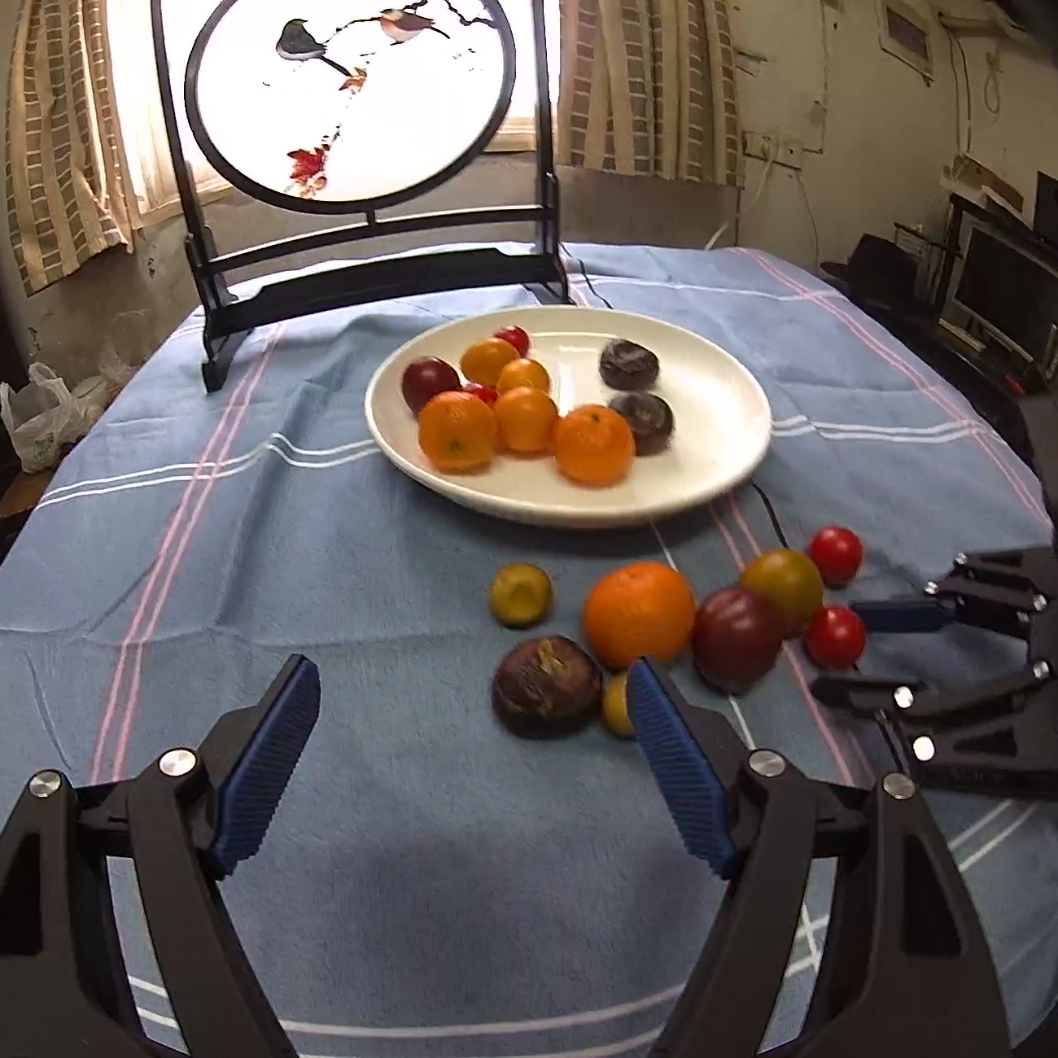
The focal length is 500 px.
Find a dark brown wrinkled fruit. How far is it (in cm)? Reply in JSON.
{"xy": [548, 681], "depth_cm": 17.2}
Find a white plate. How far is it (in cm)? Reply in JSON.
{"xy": [715, 398], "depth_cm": 30.7}
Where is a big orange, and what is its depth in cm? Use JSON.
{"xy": [639, 611], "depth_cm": 17.5}
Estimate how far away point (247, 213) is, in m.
0.906
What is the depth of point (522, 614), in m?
0.205
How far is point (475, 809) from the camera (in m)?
0.159
